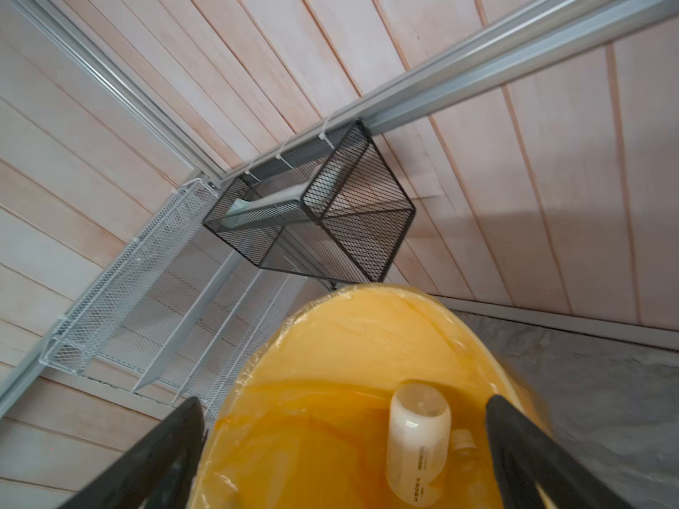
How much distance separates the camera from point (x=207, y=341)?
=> About 63.8 cm from the camera.
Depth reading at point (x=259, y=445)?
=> Close to 27.9 cm.
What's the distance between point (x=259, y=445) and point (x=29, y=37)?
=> Just about 68.0 cm.
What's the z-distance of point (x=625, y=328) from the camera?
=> The camera is 36.6 cm from point (x=625, y=328).
